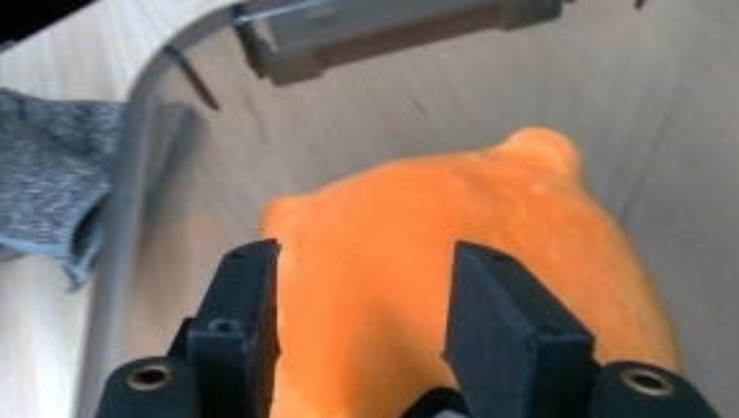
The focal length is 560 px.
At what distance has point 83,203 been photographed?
23.9 cm

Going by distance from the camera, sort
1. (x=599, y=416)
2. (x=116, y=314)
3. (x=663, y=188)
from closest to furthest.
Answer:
(x=599, y=416), (x=116, y=314), (x=663, y=188)

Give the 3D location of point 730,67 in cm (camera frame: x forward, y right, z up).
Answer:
(14.5, 8.6, 3.4)

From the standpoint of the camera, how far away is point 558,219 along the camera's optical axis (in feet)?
0.497

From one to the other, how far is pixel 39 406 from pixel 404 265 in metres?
0.221

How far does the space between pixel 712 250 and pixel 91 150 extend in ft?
0.991

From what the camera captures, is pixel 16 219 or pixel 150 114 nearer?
pixel 150 114

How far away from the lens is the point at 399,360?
0.412 feet

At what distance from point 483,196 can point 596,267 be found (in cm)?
3.5

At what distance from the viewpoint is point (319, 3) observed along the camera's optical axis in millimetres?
164

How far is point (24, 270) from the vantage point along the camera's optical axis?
0.299m

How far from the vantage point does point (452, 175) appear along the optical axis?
0.162 meters

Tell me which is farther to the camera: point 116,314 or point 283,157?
point 283,157

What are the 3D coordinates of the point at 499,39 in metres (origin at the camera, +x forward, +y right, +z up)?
(0.311, 0.068, 0.090)

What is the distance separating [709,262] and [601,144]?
0.222ft

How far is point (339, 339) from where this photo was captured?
0.133 m

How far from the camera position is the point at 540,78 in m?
0.294

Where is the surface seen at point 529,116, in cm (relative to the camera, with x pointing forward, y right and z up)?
(28.4, 7.7, 4.4)

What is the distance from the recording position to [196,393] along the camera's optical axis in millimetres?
62

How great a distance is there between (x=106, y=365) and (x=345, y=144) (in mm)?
203

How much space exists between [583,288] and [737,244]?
0.141 meters

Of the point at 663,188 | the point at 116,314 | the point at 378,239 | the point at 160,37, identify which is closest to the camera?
the point at 116,314

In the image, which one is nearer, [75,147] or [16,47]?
[75,147]
